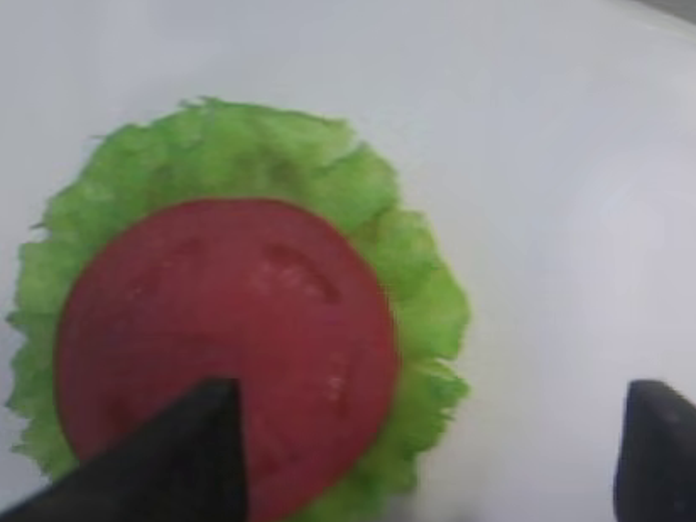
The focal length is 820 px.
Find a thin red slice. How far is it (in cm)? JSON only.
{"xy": [249, 289], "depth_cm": 19.6}
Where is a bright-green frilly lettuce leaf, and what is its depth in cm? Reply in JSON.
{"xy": [218, 149], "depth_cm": 20.5}
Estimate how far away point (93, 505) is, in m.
0.081
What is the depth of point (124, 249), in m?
0.202
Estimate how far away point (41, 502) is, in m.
0.082
